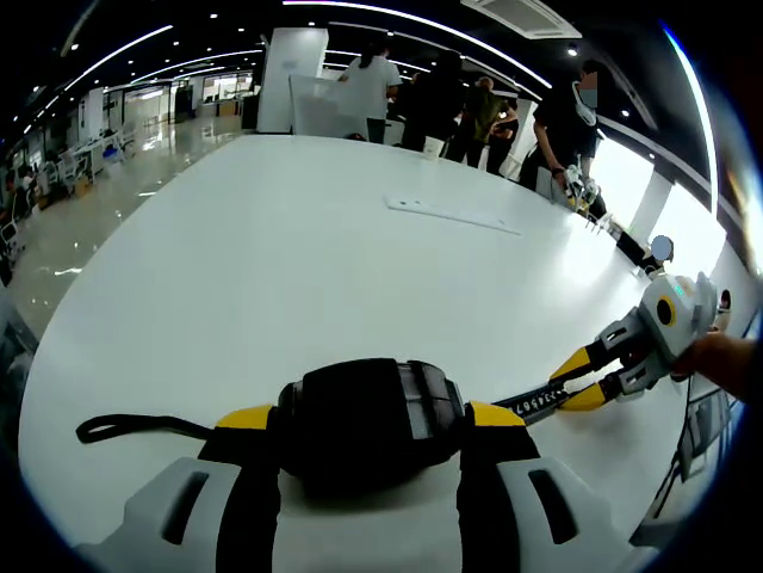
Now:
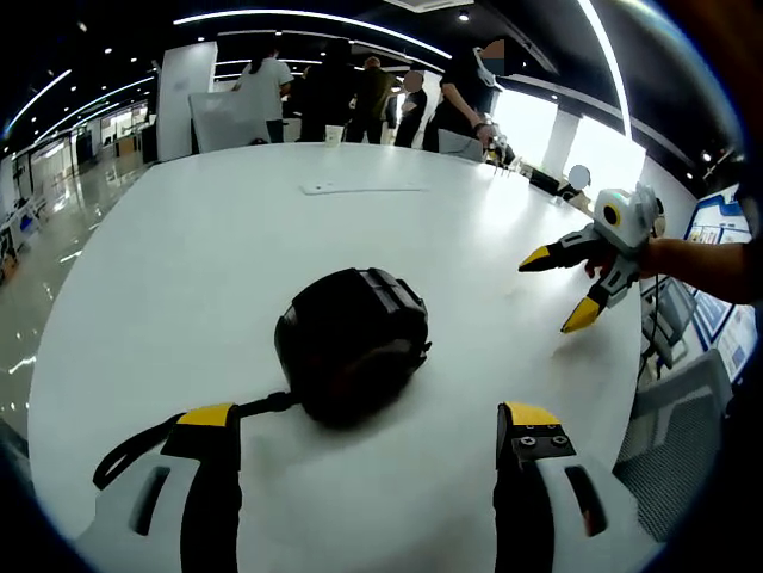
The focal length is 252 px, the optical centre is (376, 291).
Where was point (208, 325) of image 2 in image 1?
[235, 329]
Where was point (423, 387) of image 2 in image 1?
[437, 475]
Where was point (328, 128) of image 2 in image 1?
[428, 140]
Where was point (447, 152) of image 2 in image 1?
[544, 193]
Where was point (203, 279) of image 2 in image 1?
[248, 275]
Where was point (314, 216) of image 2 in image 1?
[389, 235]
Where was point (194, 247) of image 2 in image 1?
[252, 235]
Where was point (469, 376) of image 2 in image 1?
hidden
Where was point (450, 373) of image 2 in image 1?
hidden
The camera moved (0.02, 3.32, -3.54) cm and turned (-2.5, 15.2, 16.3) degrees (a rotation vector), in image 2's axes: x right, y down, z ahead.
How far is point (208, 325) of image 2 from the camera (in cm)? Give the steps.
In image 1: (235, 329)
Lens distortion: too large to triangulate
Estimated depth ≈ 18.9 cm
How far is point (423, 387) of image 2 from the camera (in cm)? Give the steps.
In image 1: (437, 475)
Lens distortion: too large to triangulate
Estimated depth ≈ 18.7 cm
